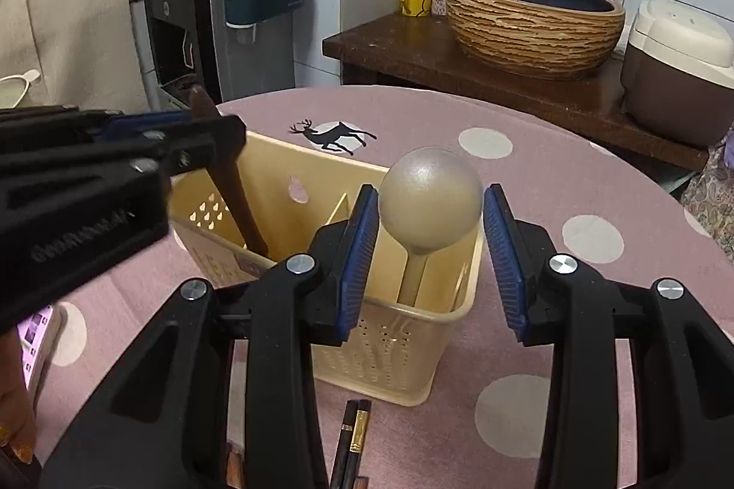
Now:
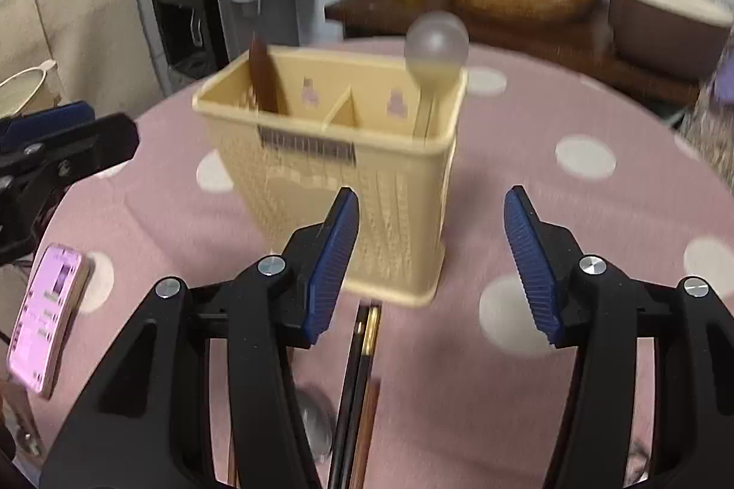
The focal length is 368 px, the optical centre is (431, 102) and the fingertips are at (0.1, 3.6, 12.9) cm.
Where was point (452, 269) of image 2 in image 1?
[448, 370]
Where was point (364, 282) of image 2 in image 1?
[355, 382]
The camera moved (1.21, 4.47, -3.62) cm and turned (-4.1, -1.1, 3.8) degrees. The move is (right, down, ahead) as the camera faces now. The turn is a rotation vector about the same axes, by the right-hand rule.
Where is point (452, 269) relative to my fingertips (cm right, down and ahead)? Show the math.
Same point in image 1: (448, 370)
Lens distortion: too large to triangulate
Estimated depth ≈ 26.1 cm
Right of the camera ≈ 1.6 cm
Down from the camera ≈ 12.8 cm
Offset = (right, down, depth) − fingertips = (1.6, 12.8, 26.1) − (0.1, 3.6, 12.9) = (1.5, 9.2, 13.2) cm
Between the fingers? no
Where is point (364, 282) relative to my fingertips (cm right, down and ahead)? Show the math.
Same point in image 1: (355, 382)
Lens distortion: too large to triangulate
Estimated depth ≈ 23.5 cm
Right of the camera ≈ -4.7 cm
Down from the camera ≈ 12.8 cm
Offset = (right, down, depth) − fingertips = (-4.7, 12.8, 23.5) − (0.1, 3.6, 12.9) = (-4.8, 9.2, 10.6) cm
Between the fingers? no
